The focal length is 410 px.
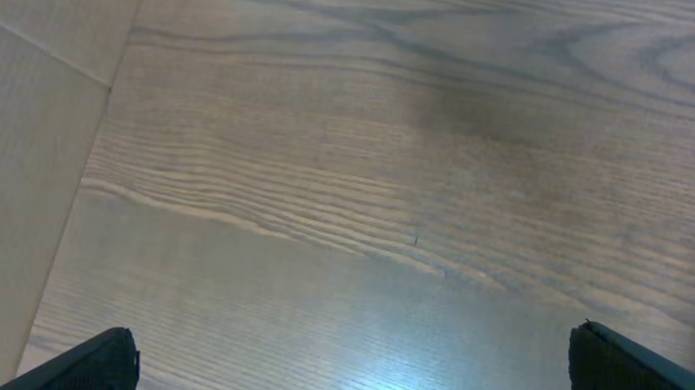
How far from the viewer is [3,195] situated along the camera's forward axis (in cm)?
44.4

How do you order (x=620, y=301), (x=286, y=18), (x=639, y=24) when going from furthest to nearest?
(x=286, y=18) > (x=639, y=24) > (x=620, y=301)

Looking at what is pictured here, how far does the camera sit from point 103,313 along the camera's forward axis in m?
0.48

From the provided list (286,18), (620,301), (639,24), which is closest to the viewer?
(620,301)

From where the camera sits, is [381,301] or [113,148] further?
[113,148]

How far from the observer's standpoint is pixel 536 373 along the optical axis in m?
0.36

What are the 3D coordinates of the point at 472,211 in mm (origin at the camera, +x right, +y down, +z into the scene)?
(125, 17, 398)

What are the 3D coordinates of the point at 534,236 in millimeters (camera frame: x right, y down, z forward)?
(179, 40, 379)

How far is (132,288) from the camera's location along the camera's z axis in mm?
474

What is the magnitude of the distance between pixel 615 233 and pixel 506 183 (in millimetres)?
108

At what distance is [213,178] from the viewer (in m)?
0.48

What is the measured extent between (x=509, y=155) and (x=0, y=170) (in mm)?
524

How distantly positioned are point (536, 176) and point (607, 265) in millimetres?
104

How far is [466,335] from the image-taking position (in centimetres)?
37.7

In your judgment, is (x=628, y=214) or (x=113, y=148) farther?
(x=113, y=148)

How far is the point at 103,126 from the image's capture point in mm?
531

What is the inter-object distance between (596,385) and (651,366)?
0.062 feet

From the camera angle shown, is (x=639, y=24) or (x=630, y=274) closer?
(x=630, y=274)

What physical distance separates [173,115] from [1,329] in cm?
30.6

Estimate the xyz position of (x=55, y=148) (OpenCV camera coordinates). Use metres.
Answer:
(-0.339, -0.054, 0.487)

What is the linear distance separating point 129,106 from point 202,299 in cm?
26.6

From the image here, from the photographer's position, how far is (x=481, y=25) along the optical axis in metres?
0.43

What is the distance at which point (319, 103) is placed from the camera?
0.46 metres
